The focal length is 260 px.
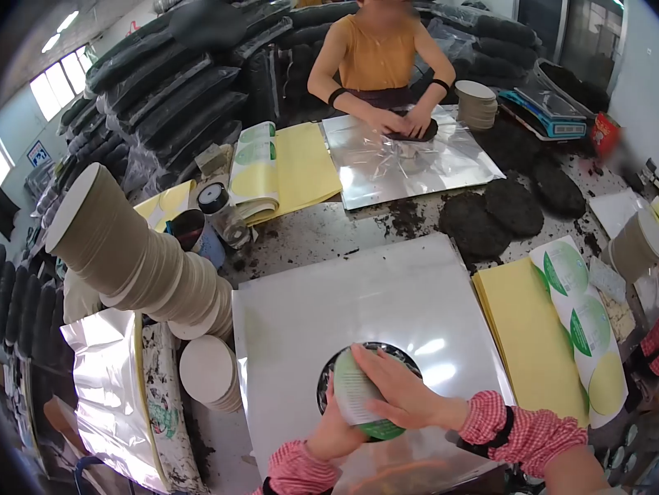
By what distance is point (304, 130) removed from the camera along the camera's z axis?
0.931m

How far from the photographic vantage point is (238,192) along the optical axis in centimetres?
70.6

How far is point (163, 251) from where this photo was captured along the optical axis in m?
0.355

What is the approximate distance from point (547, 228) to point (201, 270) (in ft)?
2.867

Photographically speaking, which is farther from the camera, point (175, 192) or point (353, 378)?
point (175, 192)

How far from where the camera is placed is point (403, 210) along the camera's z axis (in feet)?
2.083

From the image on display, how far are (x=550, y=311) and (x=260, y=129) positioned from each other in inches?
43.96

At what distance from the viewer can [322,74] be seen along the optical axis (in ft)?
2.325

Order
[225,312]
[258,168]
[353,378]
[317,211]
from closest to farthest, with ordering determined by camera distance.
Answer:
[353,378] → [225,312] → [317,211] → [258,168]

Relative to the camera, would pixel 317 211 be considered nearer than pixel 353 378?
No

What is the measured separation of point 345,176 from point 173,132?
4.312 ft

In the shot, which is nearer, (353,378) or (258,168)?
(353,378)

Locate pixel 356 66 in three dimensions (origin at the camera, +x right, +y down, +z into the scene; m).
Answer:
(0.082, -0.662, 0.750)

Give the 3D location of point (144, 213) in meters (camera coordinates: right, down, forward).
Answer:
(-0.665, -0.128, 0.728)

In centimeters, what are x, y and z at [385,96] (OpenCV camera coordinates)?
(23.5, -67.4, 97.0)

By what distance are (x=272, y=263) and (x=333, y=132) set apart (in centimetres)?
49.5

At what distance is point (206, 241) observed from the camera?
0.560 metres

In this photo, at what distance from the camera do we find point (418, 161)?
0.701m

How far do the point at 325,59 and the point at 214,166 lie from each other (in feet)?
1.718

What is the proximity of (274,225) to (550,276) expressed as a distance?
722 millimetres

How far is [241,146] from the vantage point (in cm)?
83.0

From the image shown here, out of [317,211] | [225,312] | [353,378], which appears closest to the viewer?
[353,378]

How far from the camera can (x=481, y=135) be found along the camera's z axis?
71.1 cm
